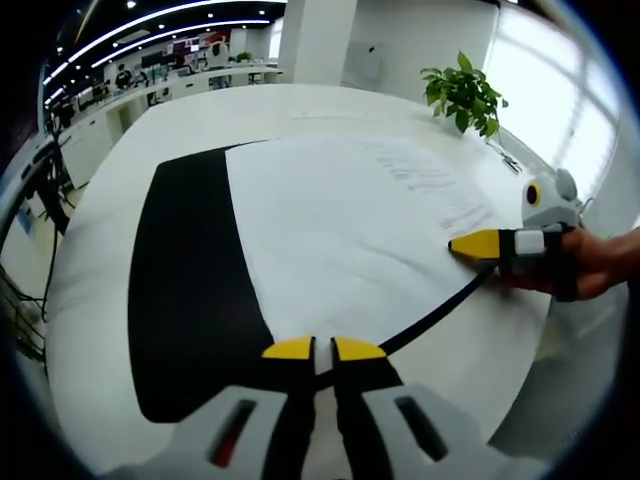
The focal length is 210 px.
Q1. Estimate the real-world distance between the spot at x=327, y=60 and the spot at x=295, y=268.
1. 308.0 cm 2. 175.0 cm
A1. 1

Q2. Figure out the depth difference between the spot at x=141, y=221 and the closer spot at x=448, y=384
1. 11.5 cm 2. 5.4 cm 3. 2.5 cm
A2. 2

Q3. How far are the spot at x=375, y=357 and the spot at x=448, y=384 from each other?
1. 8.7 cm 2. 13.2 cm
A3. 1

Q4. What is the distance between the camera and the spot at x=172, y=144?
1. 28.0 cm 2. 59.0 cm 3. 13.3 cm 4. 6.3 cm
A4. 1

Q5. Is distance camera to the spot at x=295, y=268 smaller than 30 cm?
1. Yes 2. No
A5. 1

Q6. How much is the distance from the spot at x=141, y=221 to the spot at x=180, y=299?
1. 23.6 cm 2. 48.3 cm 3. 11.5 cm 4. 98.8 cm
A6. 3

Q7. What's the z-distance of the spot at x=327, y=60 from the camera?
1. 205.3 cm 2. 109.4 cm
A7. 1

